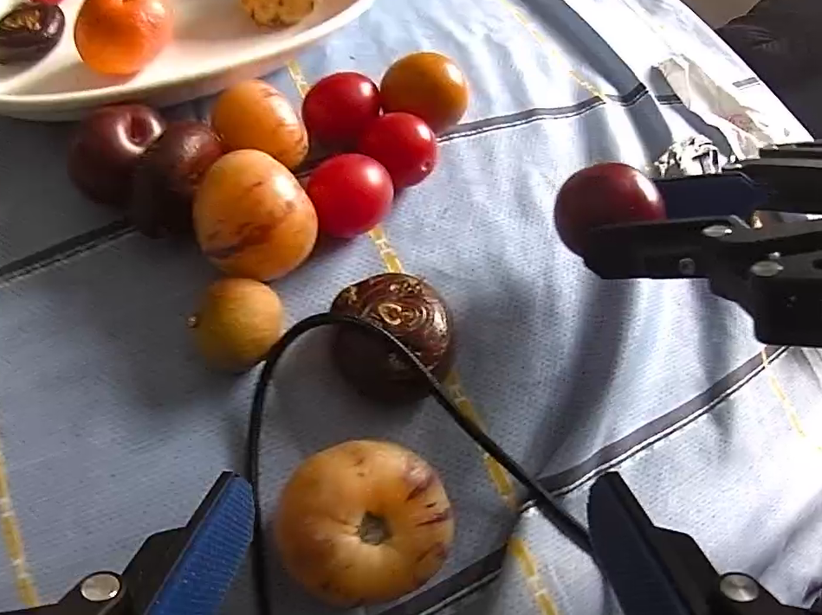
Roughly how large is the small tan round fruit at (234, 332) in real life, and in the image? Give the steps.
Real size ≈ 2.8 cm
Endpoints: (218, 367), (258, 282)
Size in pixels = √((258 − 218)² + (367 − 282)²) = 94 px
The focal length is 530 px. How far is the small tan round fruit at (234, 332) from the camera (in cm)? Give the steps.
Distance = focal length × real size ÷ size in pixels = 530 × 2.8 ÷ 94 = 15.8 cm
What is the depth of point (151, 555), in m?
0.082
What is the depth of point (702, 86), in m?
0.299
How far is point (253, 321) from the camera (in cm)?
15.2
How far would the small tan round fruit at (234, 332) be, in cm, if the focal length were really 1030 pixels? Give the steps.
Distance = focal length × real size ÷ size in pixels = 1030 × 2.8 ÷ 94 = 30.7 cm
